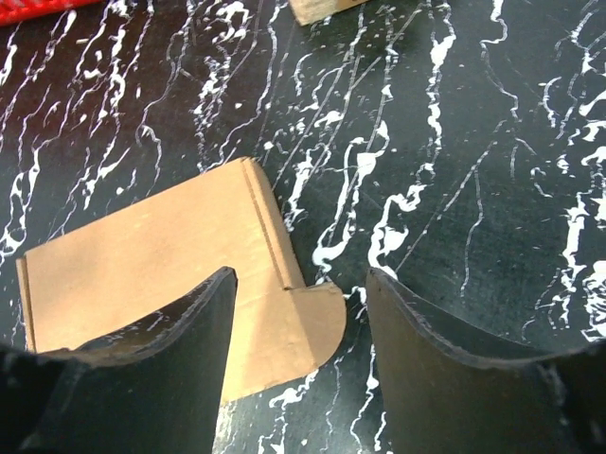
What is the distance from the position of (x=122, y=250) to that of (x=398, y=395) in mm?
208

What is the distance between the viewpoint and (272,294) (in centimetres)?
21.8

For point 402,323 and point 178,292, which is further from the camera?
point 178,292

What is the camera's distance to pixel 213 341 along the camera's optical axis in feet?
0.353

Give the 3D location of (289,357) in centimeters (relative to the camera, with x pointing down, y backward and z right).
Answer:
(7.1, -21.0, -1.0)

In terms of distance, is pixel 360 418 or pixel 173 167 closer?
pixel 360 418

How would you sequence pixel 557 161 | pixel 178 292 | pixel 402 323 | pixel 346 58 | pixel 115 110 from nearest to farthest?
pixel 402 323
pixel 178 292
pixel 557 161
pixel 346 58
pixel 115 110

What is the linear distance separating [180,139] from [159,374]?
28.3 centimetres

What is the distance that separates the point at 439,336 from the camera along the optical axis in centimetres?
8.0

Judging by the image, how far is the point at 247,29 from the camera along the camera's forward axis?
332mm

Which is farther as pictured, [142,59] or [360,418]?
[142,59]

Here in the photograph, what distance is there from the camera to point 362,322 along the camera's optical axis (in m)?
0.255

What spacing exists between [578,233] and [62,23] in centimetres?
50.3

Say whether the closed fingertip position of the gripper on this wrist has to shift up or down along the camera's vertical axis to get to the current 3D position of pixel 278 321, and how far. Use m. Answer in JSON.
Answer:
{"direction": "down", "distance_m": 0.033}

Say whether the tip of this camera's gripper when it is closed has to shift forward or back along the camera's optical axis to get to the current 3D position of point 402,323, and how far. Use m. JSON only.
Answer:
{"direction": "back", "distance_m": 0.056}

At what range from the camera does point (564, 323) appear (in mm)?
230

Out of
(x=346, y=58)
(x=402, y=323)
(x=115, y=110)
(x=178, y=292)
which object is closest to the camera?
(x=402, y=323)

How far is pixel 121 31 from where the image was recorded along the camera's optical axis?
0.362m

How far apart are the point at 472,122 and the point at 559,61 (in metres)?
0.077

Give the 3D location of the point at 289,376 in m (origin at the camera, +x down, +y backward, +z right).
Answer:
(0.083, -0.209, -0.010)

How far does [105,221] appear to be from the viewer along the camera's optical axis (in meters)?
0.252

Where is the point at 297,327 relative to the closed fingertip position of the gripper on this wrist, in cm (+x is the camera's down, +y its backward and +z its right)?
(3.6, -6.2, -0.3)

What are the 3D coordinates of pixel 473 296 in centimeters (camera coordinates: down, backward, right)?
(4.3, -24.4, 11.1)

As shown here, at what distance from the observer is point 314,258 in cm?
27.1

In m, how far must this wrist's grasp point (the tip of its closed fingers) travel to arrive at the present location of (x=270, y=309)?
0.074

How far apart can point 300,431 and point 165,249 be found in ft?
0.494

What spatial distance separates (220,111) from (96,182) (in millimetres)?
127
